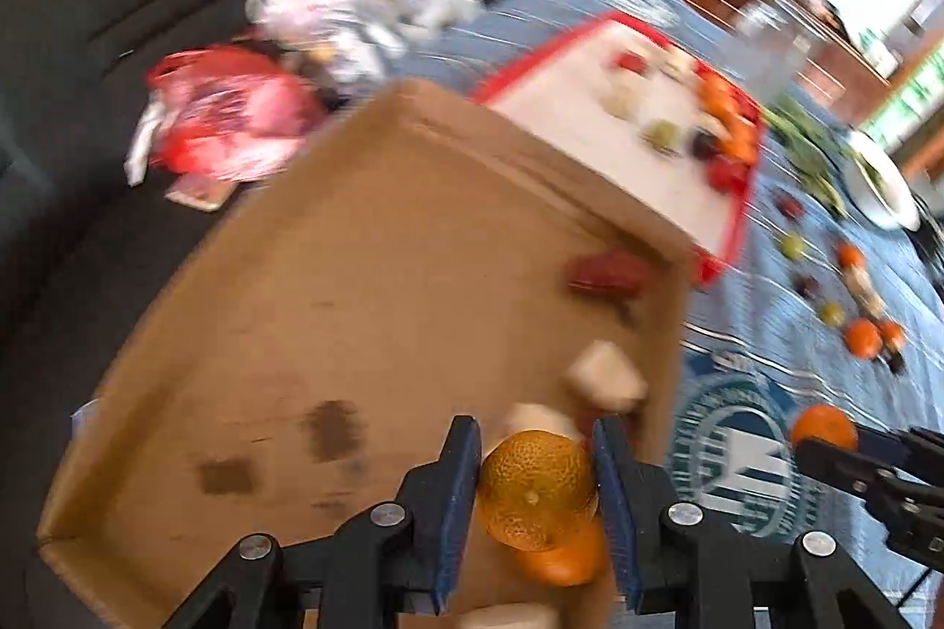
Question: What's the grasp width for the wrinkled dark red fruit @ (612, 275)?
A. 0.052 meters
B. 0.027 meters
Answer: B

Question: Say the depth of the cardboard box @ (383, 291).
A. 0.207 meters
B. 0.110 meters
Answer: A

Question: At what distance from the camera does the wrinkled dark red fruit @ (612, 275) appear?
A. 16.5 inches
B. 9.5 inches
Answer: B

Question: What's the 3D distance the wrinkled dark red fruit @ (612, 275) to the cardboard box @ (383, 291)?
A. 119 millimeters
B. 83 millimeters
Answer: A

